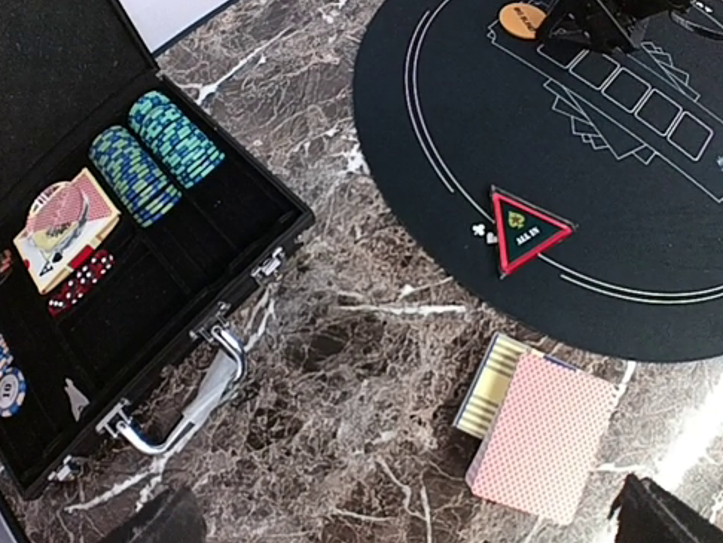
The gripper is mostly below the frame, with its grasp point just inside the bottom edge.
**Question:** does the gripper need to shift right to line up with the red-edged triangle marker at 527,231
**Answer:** Yes.

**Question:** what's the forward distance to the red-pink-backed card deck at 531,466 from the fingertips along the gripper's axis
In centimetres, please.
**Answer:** ~13.1 centimetres.

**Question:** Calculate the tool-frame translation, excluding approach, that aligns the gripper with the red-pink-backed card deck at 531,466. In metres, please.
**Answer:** Right by 0.073 metres / down by 0.135 metres.

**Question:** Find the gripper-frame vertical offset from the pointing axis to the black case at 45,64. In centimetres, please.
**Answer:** Up by 9.1 centimetres.

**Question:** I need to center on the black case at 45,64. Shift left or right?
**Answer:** Left.

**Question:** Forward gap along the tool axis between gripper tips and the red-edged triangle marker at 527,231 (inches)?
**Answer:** ~10.7 inches.

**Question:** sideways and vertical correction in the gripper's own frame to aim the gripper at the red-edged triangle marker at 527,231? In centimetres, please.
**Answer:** Right by 8.9 centimetres / down by 4.7 centimetres.

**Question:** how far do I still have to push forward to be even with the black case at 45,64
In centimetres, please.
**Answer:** ~28.8 centimetres.

